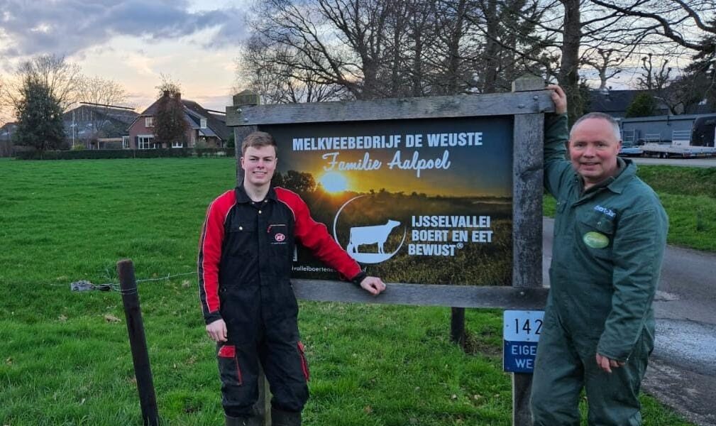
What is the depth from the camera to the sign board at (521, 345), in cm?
325.6
